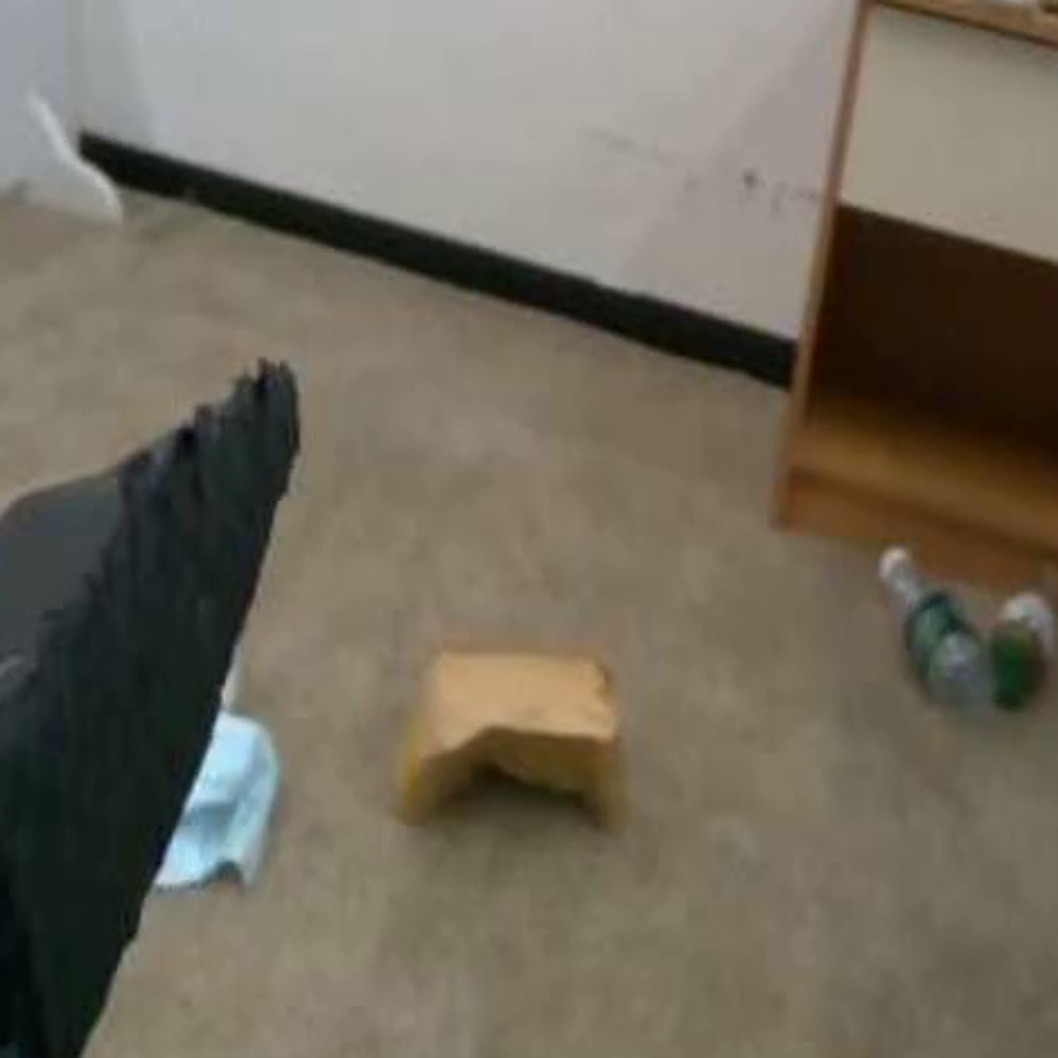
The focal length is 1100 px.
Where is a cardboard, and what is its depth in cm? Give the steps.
Pixel: (508, 727)
Edges: (405, 735), (621, 738)
Apparent size = √((621 − 405)² + (738 − 735)²) = 216 px
Physical size ≈ 14.9 cm
Depth = focal length × physical size / apparent size = 1100 × 14.9 / 216 = 75.9 cm
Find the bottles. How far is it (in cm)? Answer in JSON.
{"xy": [971, 644], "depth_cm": 95.5}
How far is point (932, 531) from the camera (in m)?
1.131
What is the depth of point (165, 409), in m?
1.137
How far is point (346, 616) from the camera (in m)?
0.924
